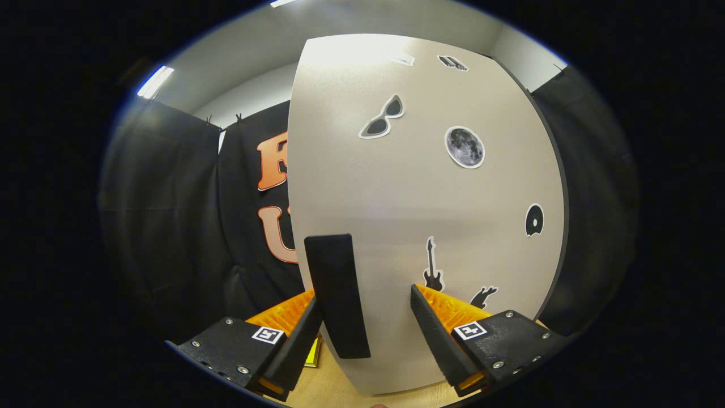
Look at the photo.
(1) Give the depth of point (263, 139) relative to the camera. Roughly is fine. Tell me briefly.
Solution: 78 centimeters, roughly.
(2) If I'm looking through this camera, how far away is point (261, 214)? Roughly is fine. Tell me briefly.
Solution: It's roughly 77 centimeters from the lens.
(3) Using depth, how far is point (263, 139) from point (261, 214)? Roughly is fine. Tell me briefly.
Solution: That's roughly 45 centimeters.
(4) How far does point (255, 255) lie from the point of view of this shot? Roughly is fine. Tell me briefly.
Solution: Roughly 76 centimeters from the viewpoint.
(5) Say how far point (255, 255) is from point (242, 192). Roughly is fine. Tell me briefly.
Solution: They're about 36 centimeters apart.
